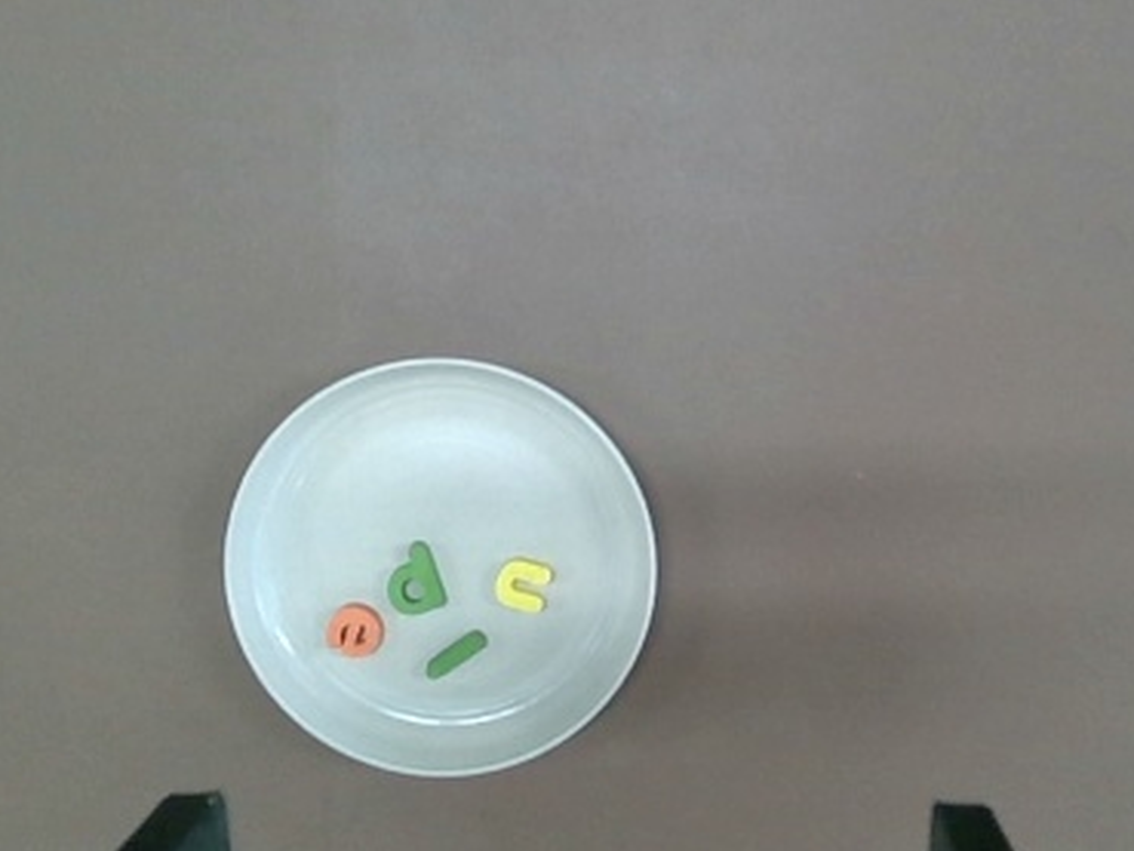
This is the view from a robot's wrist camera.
- Is the plate more than 4.4 in wide, edge to edge? True or false?
- true
- What's the camera's distance to the plate?
- about 22.4 in
